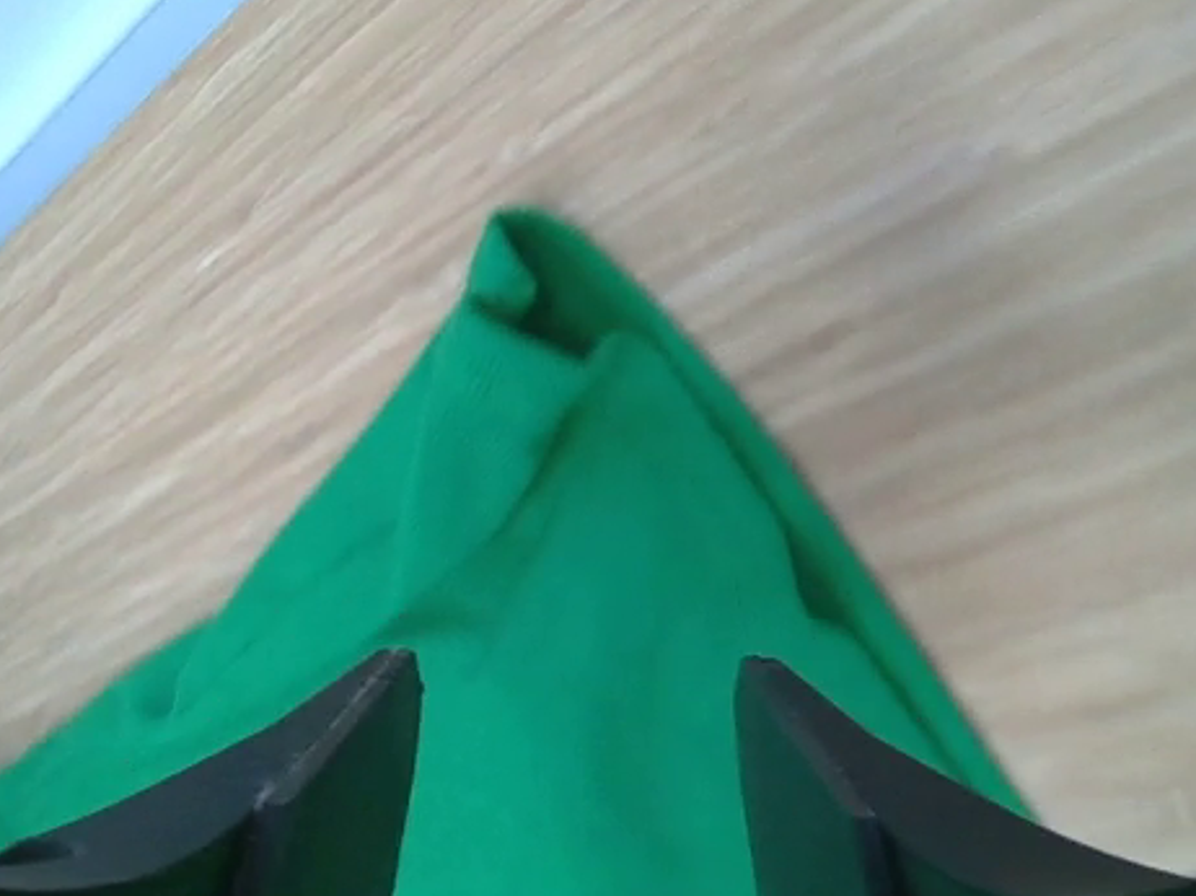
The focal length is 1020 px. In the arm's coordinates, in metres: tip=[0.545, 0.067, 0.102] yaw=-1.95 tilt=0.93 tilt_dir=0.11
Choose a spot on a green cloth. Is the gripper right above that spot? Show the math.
Green cloth: pixel (565, 516)
Spot straight below the gripper: (776, 614)
Error right in the image ≈ -0.053 m
Error up in the image ≈ 0.020 m
Image right, in the arm's axes = (cos(yaw), sin(yaw)) = (cos(-1.95), sin(-1.95)) = (-0.370, -0.929)
Image up, in the arm's axes = (-sin(yaw), cos(yaw)) = (0.929, -0.370)
Move = error right * image right + error up * image up = -0.053 * (-0.370, -0.929) + 0.020 * (0.929, -0.370) = (0.038, 0.042) m
Target = tip + move = (0.545, 0.067) + (0.038, 0.042) = (0.583, 0.109) m
Distance to move = sqrt(0.038^2 + 0.042^2) = 0.057 m
Lined up (within 0.02 m)? 0.057 >= 0.02, so no
